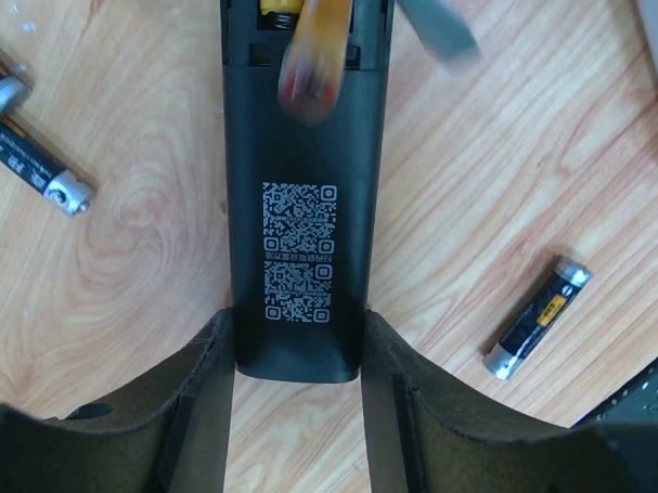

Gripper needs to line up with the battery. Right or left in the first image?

Right.

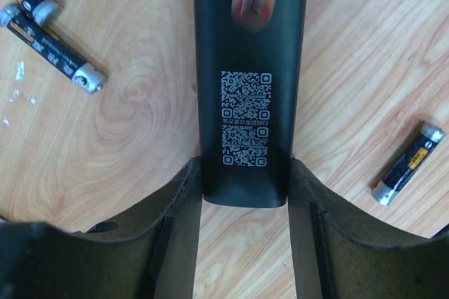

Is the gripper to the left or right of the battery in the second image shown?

Left.

